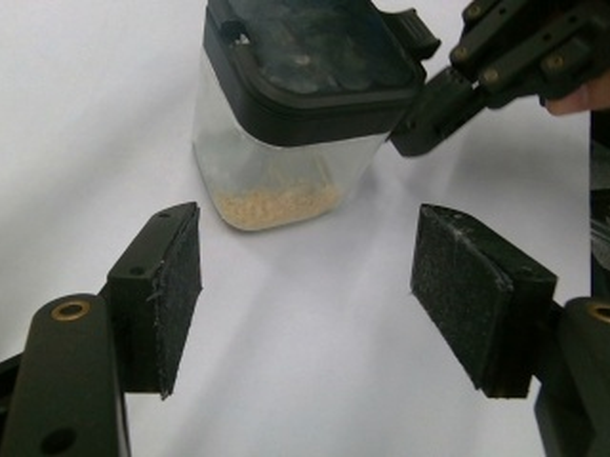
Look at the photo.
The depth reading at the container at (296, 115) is 0.145 metres.
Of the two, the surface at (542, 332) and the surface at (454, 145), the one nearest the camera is the surface at (542, 332).
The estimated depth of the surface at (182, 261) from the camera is 0.087 metres.
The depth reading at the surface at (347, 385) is 0.184 metres.
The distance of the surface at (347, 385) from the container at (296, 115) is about 0.117 metres.
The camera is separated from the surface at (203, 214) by 0.204 metres.
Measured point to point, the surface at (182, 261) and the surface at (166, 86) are 0.188 metres apart.
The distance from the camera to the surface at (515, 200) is 0.280 metres.
